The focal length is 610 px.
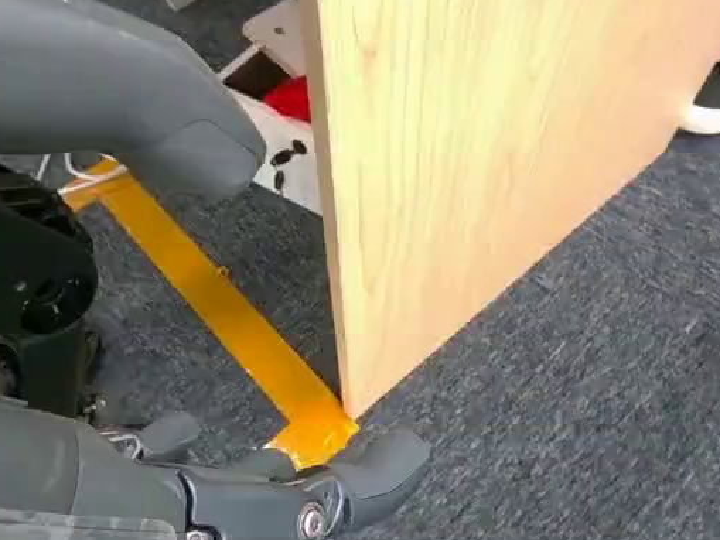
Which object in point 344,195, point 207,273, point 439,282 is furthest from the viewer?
point 207,273

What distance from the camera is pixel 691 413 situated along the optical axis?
2.367ft

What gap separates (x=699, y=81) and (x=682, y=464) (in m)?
0.439

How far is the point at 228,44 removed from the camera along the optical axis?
1.102m

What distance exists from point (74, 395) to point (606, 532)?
541mm

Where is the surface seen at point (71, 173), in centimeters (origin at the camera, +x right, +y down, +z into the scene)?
(-47.0, -15.9, 94.5)

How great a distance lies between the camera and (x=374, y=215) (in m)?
0.425

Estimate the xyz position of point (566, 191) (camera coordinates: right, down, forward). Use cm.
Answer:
(21.9, -8.4, 70.6)

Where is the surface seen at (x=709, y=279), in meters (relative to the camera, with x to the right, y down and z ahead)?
(0.418, 0.013, 0.812)

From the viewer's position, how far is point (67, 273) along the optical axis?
1.124 feet

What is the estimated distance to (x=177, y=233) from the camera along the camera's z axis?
0.874 metres

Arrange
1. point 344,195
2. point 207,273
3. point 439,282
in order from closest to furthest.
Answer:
point 344,195, point 439,282, point 207,273

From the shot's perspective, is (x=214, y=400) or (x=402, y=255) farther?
(x=214, y=400)

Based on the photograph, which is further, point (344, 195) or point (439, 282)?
point (439, 282)

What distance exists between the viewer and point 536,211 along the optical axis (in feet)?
2.218

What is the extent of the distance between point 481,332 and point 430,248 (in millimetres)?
270

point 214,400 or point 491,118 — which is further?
point 214,400

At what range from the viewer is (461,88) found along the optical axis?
1.306ft

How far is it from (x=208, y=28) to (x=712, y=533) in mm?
1066

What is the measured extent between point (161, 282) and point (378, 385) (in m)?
0.344

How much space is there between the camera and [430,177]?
1.471ft

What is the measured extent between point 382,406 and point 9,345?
1.474ft

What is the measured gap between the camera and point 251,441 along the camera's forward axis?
0.701 m
